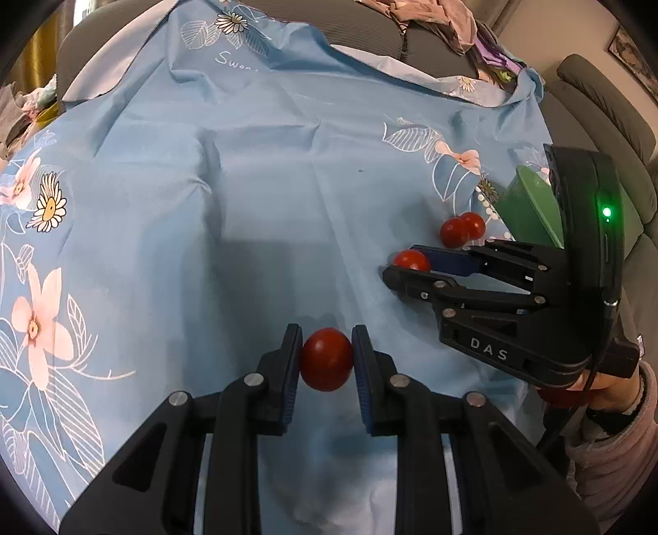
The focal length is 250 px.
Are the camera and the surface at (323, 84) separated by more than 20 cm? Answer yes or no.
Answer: yes
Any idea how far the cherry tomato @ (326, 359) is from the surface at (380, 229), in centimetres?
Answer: 13.5 cm
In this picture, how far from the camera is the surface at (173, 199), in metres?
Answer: 0.134 m
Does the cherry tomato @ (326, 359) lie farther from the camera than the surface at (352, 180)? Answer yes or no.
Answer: no
